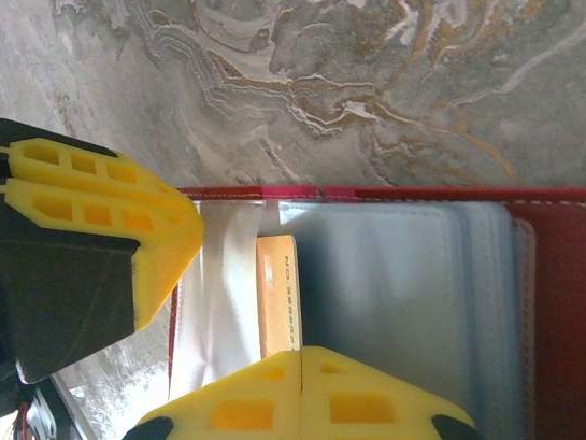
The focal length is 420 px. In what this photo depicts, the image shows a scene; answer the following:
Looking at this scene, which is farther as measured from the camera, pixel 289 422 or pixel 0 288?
pixel 0 288

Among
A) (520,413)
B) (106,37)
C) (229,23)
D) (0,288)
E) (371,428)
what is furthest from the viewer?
(106,37)

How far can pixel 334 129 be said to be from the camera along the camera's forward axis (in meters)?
0.12

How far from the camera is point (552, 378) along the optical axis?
0.276ft

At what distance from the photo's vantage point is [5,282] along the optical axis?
0.10 meters

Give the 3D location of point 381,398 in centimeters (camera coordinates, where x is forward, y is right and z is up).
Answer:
(7.1, 1.5, -3.0)

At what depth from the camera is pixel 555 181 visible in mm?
83

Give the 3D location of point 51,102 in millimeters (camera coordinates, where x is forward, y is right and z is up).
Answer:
(277, -161, 78)

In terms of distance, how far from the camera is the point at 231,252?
155 mm

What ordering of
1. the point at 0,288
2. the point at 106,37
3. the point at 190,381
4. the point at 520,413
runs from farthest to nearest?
the point at 106,37 > the point at 190,381 > the point at 0,288 > the point at 520,413

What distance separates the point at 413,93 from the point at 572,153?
0.04 m

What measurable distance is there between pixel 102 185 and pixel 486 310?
0.12 meters

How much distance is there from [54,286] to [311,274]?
6.8 centimetres

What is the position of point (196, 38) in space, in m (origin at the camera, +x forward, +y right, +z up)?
(0.158, -0.037, 0.069)

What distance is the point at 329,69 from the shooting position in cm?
11.7

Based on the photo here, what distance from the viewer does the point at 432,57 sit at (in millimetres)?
97

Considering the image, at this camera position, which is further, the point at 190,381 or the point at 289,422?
the point at 190,381

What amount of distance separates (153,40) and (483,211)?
15.8 centimetres

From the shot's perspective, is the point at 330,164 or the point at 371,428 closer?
the point at 371,428

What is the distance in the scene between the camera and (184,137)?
172mm

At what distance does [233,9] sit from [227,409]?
12.6cm

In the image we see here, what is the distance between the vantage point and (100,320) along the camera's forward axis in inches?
4.97
